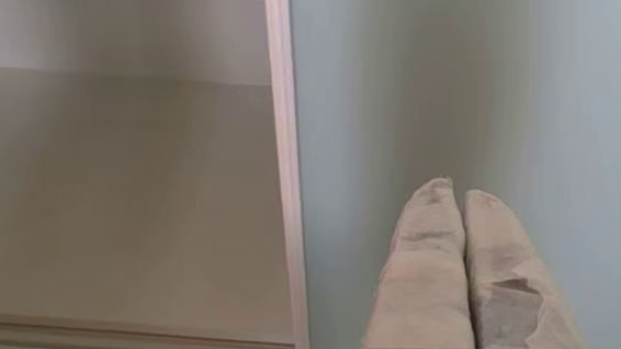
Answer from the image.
Straight-line distance, the point at (429, 2) to the point at (568, 7) in centimetres? Roughly is fine. Answer in JSON.

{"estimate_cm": 8}

What distance separates the point at (190, 122) from the camera in centimetres? Roughly is fine. Answer in JSON.

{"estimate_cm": 119}

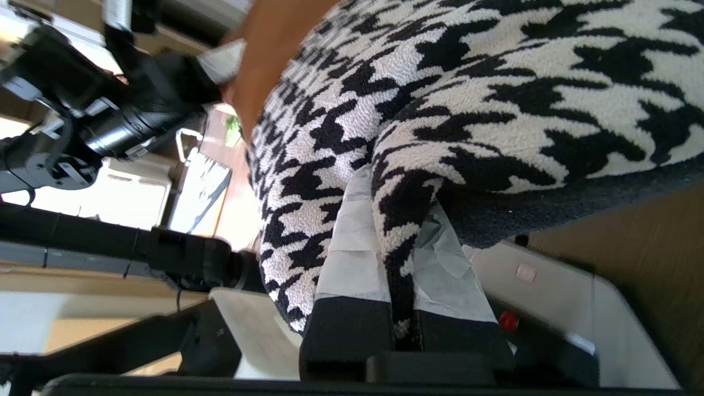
Straight-line distance, the point at (655, 284) to the point at (303, 182) in centimetres? Roughly is fine. Answer in JSON.

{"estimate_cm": 82}

What distance separates the point at (678, 238) from the camera in centimetres? Roughly is fine. Answer in JSON.

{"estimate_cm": 67}

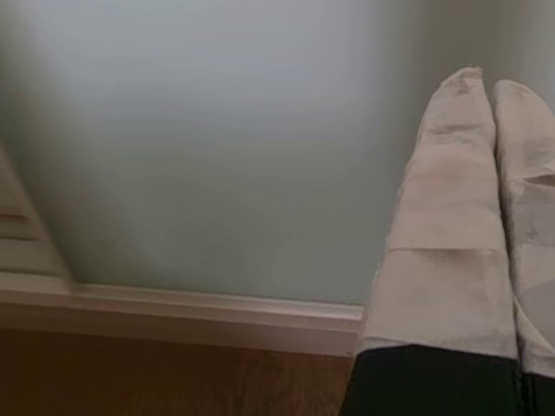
Straight-line distance, the point at (431, 4) to the point at (410, 40) in centimetres? Roughly is fine. Answer in JSON.

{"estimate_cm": 4}

What distance separates the point at (431, 4) from the camera in centimetres? Roughly is fine. Answer in JSON.

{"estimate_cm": 48}

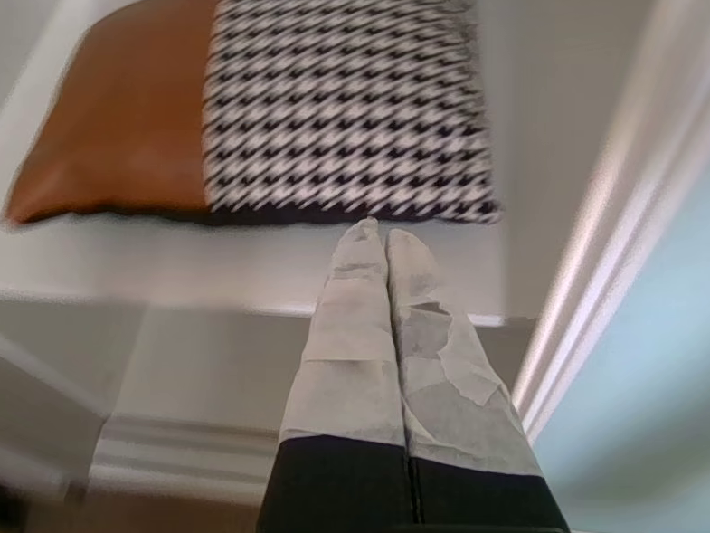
Straight-line distance, the point at (146, 525) to the point at (77, 363) in centimetres? Roughly is fine. Answer in JSON.

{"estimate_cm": 32}

What distance separates the point at (146, 510) from the camera in centimetres? Roughly is fine. Answer in JSON.

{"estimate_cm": 99}

